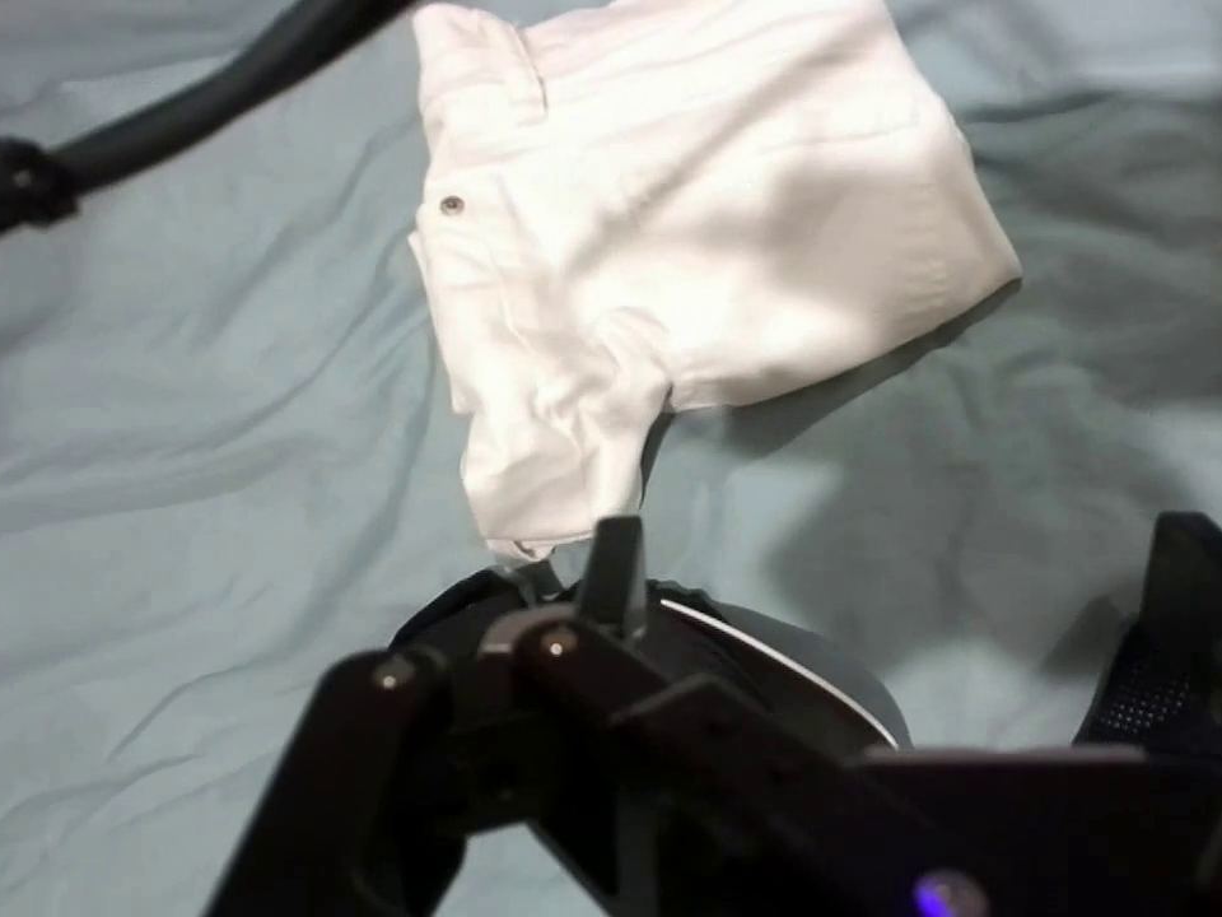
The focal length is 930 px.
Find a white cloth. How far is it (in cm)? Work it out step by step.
Pixel: (707, 224)
Endpoints: (430, 305), (930, 89)
Apparent size = √((930 − 430)² + (305 − 89)²) = 545 px
Physical size ≈ 22.6 cm
Depth = focal length × physical size / apparent size = 930 × 22.6 / 545 = 38.6 cm
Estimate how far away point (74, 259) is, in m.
0.537
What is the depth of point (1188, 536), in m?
0.148
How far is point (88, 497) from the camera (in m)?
0.534
